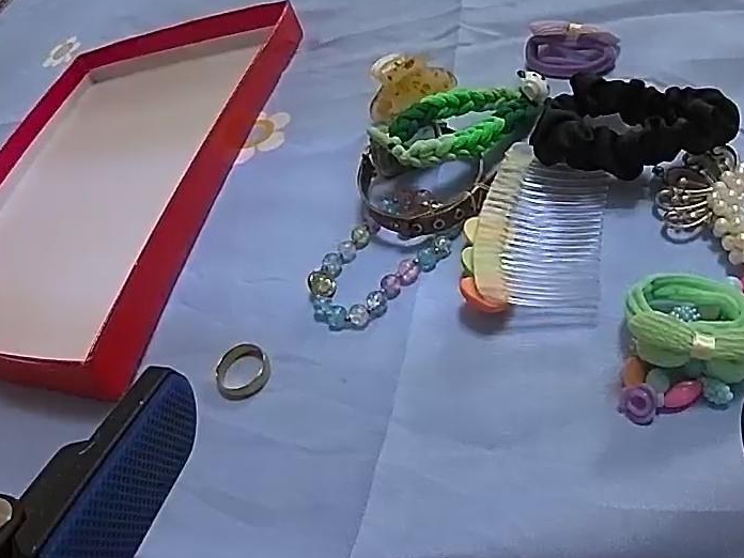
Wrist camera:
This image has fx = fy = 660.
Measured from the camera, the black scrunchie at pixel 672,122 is 26.6 cm away.
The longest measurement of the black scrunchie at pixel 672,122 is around 8.2 cm.
